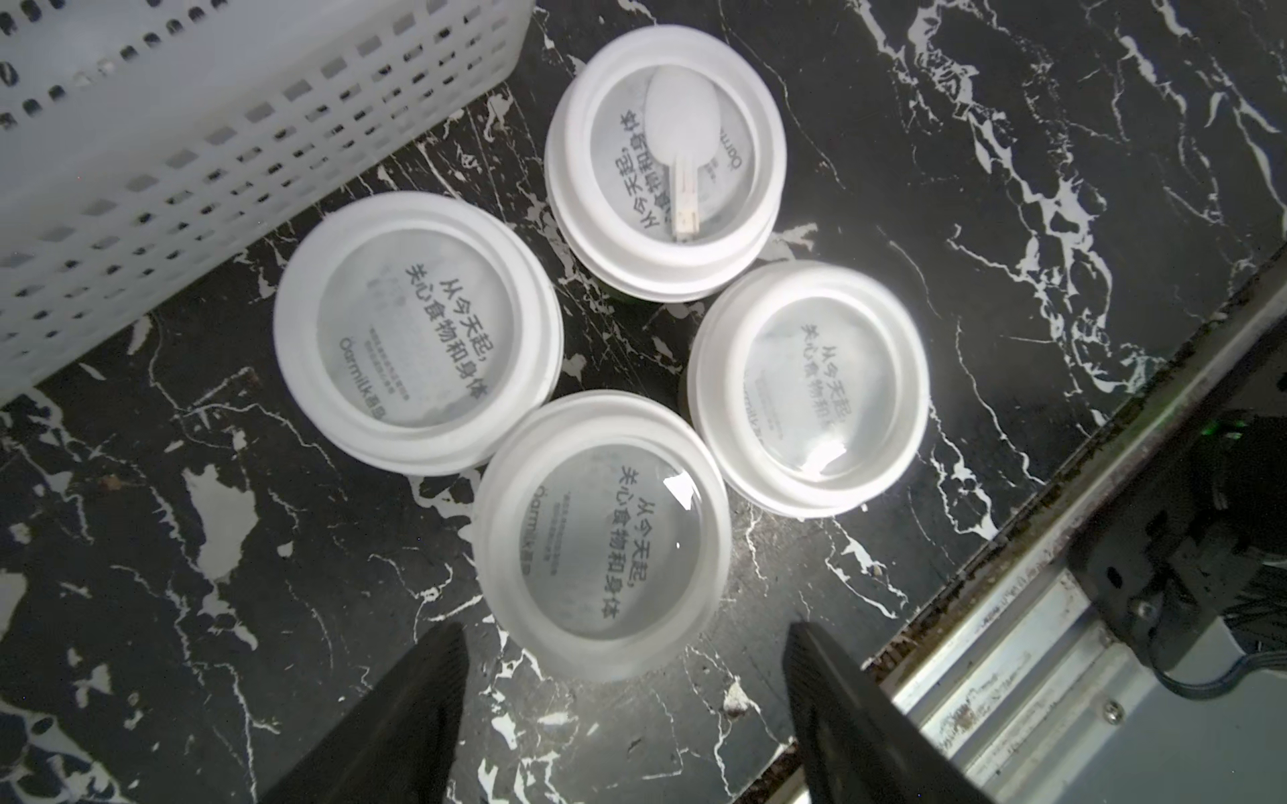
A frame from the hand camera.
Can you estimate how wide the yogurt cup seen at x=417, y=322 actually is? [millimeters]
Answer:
75 mm.
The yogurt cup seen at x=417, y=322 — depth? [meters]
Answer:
0.122 m.
